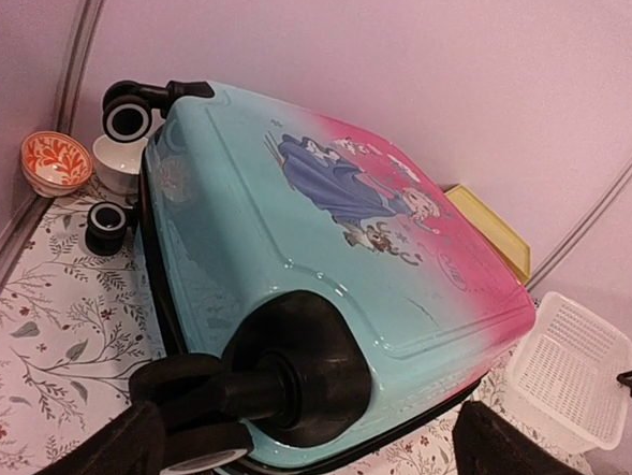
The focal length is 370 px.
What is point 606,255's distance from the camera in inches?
30.51

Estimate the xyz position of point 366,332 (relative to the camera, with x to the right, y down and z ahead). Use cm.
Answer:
(2.9, 5.3, 20.0)

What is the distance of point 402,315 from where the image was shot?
0.231m

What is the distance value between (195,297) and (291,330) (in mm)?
88

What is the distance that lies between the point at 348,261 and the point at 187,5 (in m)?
0.440

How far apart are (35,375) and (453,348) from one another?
37.2cm

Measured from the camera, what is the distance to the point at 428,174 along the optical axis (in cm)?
68.6

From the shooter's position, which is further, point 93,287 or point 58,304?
point 93,287

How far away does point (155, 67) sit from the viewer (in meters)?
0.475

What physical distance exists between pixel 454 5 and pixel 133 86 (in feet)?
1.598

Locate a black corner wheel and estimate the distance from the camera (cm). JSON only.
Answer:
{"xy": [290, 385], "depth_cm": 16.3}

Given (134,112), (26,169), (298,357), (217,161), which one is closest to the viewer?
(298,357)

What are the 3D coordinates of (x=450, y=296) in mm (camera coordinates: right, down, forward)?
(110, 48, 285)

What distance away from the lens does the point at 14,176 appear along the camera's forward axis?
0.383 m

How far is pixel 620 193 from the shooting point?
76.2 centimetres

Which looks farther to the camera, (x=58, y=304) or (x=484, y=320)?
(x=58, y=304)

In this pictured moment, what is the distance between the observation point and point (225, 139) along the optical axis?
0.953 ft

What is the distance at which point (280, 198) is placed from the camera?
0.864 feet
